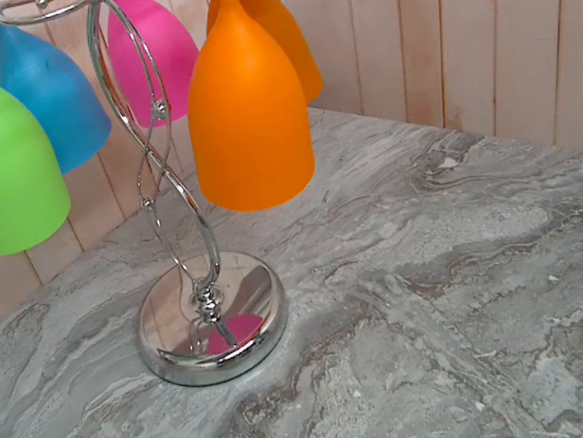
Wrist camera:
* **pixel (534, 93) camera distance:** 72.4 centimetres.
* **pixel (174, 341) depth value:** 49.9 centimetres.
* **camera-nearest of pixel (264, 222) and pixel (580, 332):** Pixel (580, 332).
* **pixel (304, 13) z distance from camera:** 84.3 centimetres.
